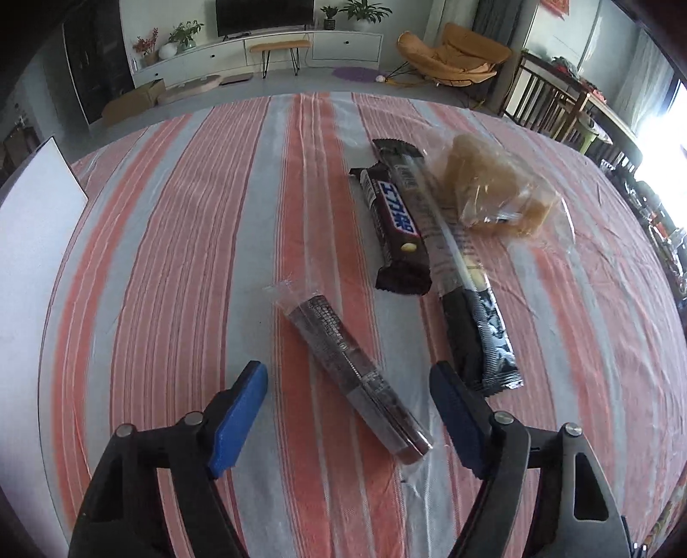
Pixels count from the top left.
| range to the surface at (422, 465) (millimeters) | 104 |
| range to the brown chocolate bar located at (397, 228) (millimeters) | 144 |
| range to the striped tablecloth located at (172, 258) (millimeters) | 146 |
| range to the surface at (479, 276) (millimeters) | 142 |
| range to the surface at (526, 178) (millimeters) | 134 |
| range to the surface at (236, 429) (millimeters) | 74 |
